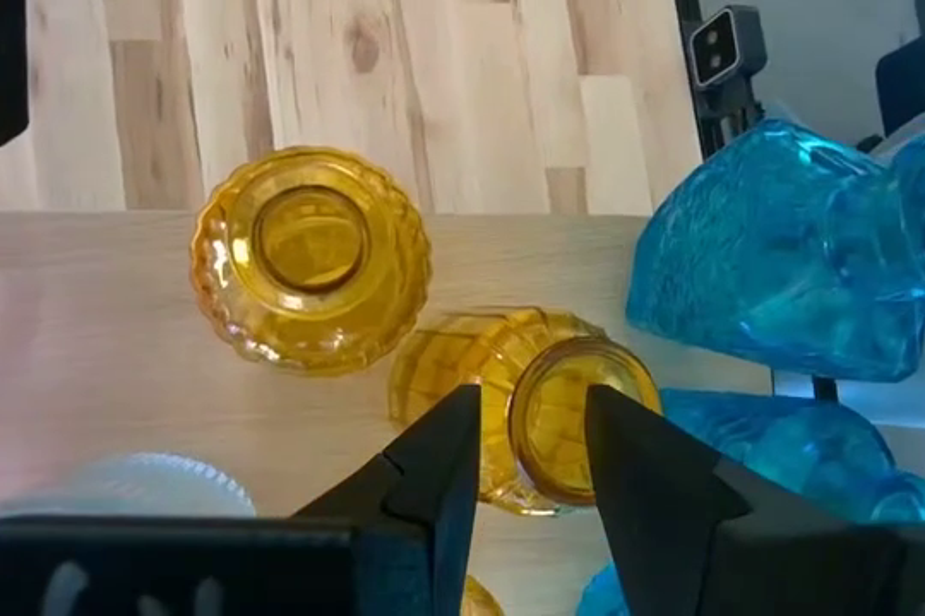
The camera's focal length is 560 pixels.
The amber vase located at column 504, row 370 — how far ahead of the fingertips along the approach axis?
~9 millimeters
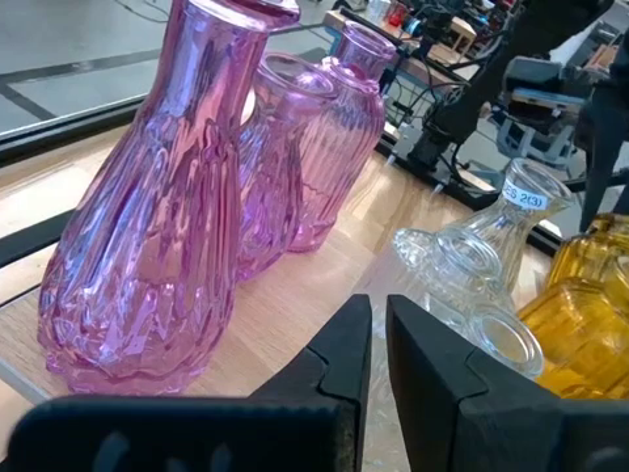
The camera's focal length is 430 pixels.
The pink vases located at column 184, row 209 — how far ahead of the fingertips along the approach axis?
~25 millimeters
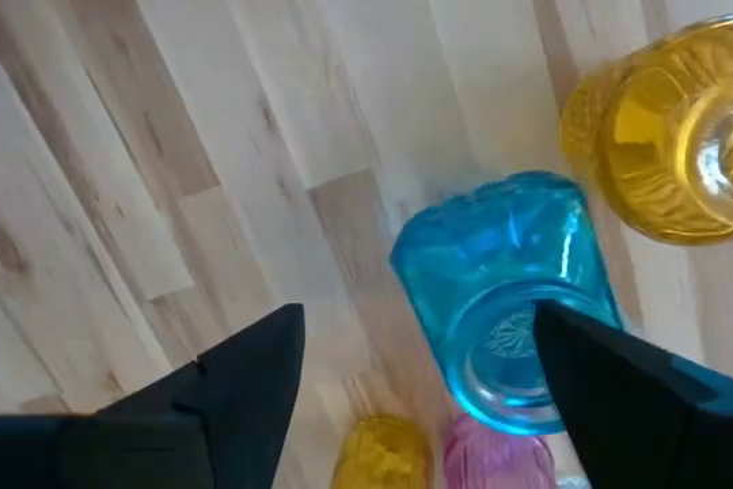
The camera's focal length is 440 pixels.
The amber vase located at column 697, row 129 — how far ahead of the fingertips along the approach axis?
~31 millimeters
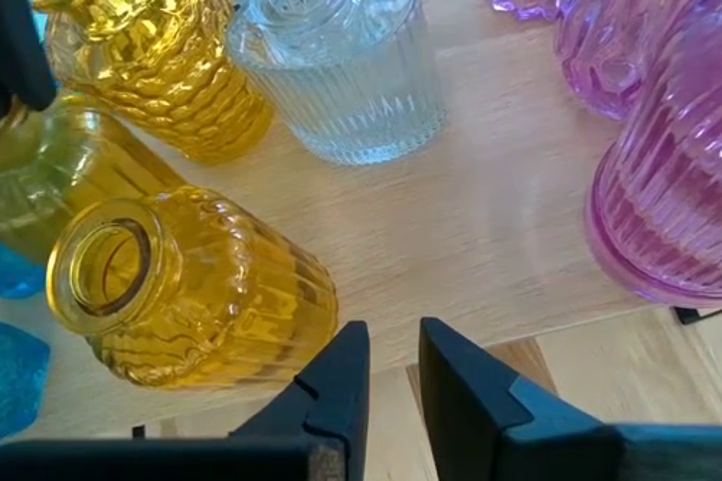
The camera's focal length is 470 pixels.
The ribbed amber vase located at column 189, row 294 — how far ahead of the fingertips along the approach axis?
~12 millimeters
